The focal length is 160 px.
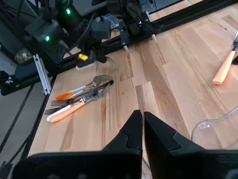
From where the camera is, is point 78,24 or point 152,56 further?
point 152,56

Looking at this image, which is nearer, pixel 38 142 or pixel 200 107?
pixel 200 107

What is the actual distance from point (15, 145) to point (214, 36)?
213.7cm

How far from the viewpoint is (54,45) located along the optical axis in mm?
412

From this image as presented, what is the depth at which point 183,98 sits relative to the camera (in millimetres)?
350

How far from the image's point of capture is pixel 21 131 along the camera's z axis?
1.968 meters

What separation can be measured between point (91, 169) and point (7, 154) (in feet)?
7.332

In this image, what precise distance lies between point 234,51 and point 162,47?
0.665ft

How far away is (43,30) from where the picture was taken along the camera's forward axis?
38.4cm

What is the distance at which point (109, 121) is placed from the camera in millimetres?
395

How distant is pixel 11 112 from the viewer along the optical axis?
2376 mm

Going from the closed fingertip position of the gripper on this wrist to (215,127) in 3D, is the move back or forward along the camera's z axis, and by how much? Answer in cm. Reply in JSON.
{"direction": "forward", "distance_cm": 17.2}

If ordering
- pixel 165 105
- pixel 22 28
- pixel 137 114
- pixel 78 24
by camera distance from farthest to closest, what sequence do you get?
pixel 22 28 > pixel 78 24 > pixel 165 105 > pixel 137 114

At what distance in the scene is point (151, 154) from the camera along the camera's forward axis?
82 mm

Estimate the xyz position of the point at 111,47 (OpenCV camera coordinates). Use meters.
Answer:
(-0.028, -0.157, 0.605)

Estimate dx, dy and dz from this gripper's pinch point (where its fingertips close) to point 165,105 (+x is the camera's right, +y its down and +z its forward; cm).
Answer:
(8.8, 1.8, 24.9)

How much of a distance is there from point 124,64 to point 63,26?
21.1 cm

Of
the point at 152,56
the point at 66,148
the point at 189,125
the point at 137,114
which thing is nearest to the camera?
the point at 137,114

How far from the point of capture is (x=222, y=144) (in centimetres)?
25.8

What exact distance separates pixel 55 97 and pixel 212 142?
44.9 cm

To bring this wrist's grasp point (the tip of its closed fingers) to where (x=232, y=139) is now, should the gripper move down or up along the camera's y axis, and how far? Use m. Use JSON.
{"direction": "down", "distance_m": 0.066}

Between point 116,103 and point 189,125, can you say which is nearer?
point 189,125

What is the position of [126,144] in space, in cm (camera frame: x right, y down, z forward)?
(0.3, 2.1, 6.2)

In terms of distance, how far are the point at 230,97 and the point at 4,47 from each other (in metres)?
2.111

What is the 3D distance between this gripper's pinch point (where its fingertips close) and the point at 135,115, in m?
0.016

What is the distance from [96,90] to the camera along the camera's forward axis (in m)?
0.489

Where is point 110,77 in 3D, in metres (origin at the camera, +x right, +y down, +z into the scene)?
(-0.026, -0.036, 0.505)
